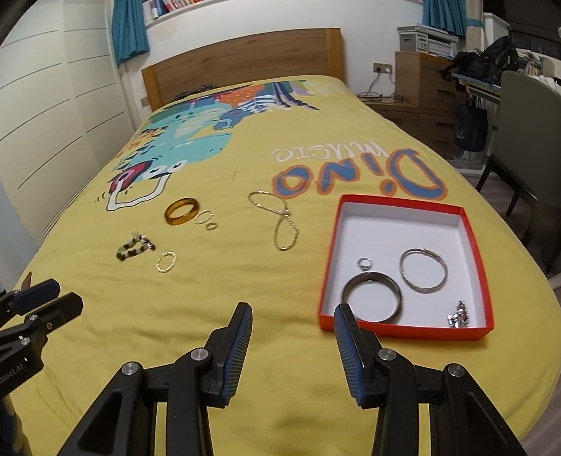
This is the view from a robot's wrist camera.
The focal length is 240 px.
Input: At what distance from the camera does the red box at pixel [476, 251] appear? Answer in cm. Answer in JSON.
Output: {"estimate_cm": 23.8}
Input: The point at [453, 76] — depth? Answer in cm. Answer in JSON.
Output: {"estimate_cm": 99.6}
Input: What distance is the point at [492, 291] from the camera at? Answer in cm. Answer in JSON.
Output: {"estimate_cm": 22.1}
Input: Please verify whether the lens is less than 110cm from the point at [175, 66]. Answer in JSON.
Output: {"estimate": false}
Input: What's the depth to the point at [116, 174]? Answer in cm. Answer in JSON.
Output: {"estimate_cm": 78.4}
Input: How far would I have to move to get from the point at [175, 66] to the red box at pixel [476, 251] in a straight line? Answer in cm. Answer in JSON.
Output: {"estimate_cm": 210.4}
